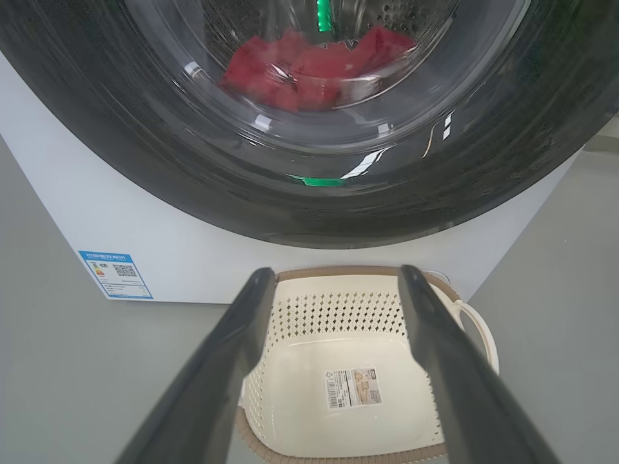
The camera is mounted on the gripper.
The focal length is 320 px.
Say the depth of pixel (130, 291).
19 inches.
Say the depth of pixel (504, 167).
10 inches.
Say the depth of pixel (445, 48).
11 inches.
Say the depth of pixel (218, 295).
20 inches.
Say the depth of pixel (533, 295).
23 inches.
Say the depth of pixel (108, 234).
16 inches.
